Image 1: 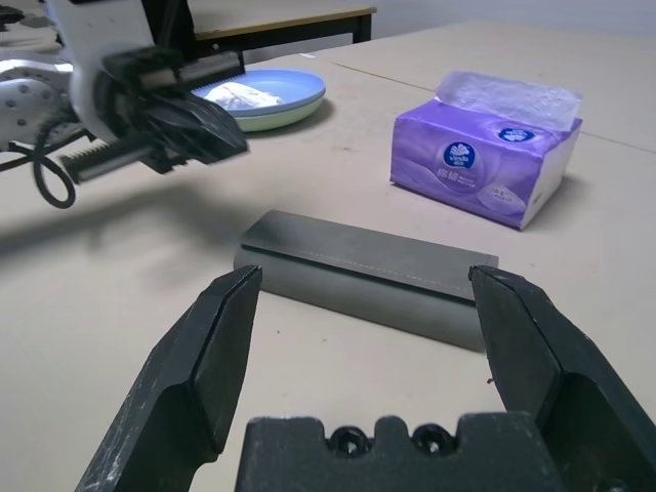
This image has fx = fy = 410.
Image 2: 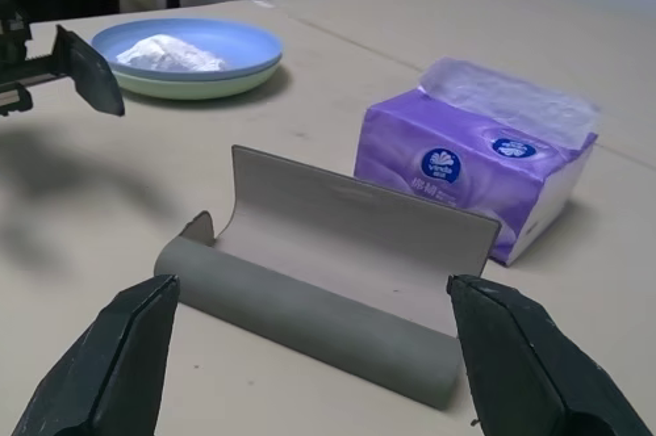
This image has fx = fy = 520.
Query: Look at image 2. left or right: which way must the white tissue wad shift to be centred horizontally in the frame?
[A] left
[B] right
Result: [B]
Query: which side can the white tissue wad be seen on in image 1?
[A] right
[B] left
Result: [A]
